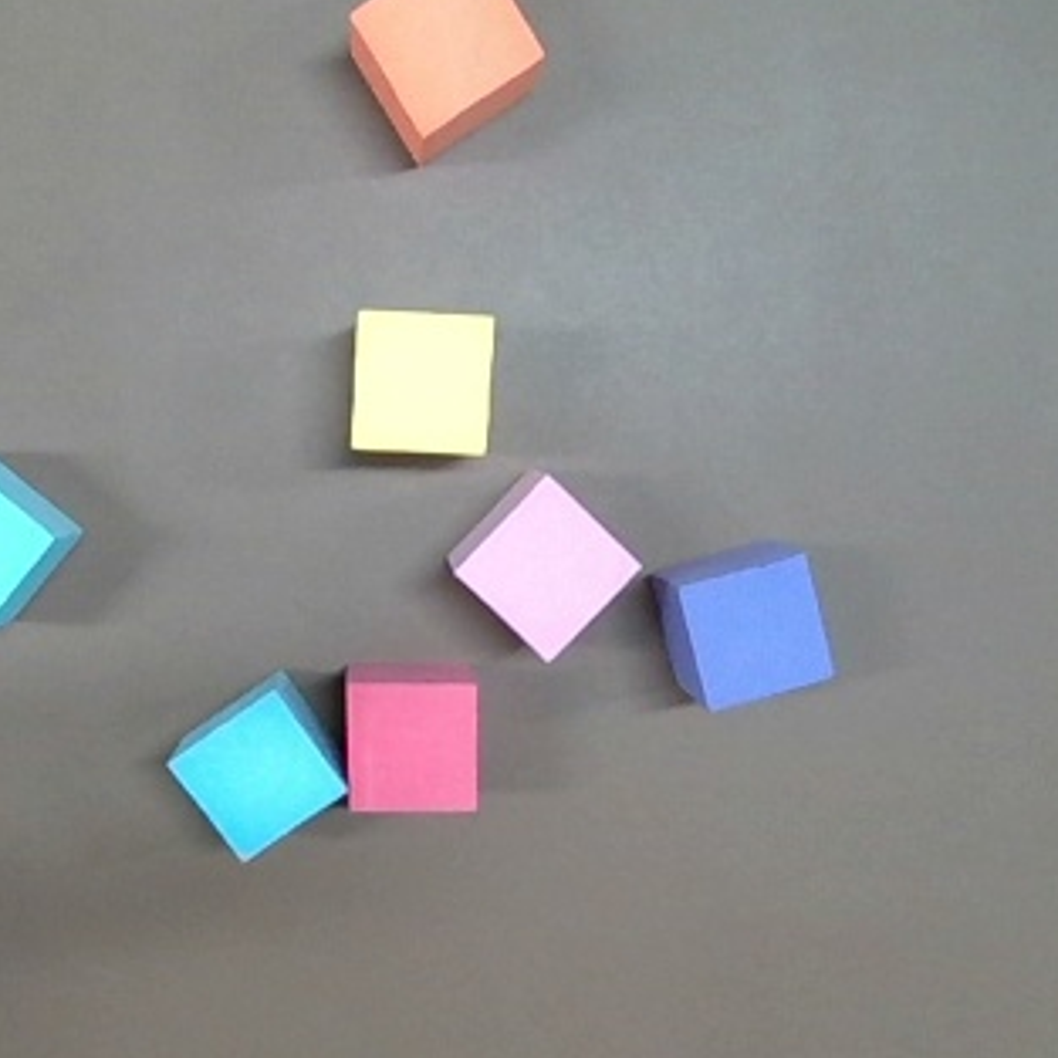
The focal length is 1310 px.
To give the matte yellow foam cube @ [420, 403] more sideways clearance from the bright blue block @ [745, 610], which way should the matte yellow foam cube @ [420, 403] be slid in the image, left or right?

left

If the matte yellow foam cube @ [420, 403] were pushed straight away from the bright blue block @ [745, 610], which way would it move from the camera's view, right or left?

left

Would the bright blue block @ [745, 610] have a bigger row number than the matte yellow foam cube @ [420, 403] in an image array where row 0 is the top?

yes

